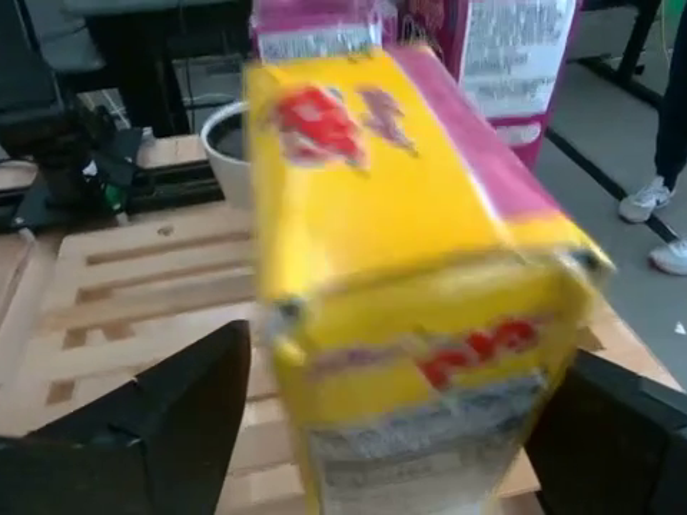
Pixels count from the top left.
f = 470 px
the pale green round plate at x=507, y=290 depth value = pale green round plate not found
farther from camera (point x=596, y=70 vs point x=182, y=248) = point x=596, y=70
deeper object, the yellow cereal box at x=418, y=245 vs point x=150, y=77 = point x=150, y=77
